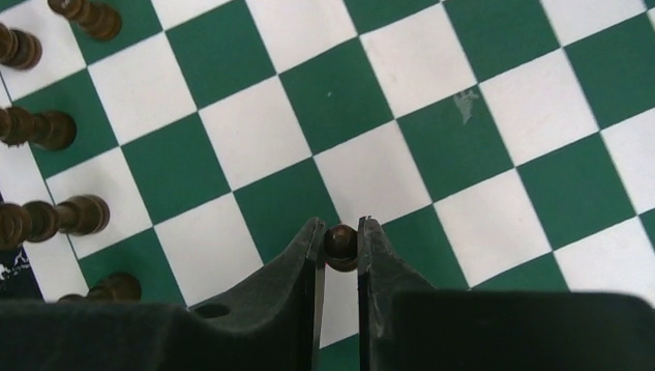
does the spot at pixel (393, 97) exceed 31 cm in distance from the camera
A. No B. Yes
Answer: A
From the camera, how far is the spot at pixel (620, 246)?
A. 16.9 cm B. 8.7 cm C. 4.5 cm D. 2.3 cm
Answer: A
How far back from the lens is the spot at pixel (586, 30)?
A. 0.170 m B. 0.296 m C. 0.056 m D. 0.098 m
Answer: A
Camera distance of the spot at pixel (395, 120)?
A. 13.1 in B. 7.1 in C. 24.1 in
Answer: B
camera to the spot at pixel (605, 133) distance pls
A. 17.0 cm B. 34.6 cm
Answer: A
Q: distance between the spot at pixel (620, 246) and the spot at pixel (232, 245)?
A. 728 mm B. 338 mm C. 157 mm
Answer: C
